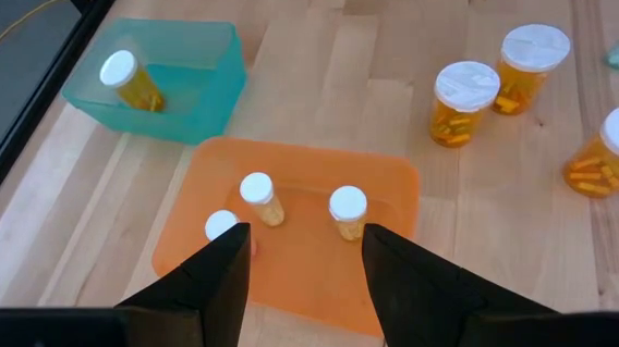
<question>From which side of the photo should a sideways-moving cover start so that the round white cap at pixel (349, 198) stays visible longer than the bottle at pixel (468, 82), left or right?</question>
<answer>right</answer>
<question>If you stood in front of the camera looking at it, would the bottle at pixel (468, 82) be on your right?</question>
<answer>no</answer>
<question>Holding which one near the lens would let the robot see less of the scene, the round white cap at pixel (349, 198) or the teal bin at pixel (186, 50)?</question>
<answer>the teal bin</answer>
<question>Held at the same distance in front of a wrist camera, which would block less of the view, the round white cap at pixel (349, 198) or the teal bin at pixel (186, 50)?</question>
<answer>the round white cap</answer>
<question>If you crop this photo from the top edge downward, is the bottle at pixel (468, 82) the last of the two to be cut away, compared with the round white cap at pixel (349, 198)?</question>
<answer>no</answer>
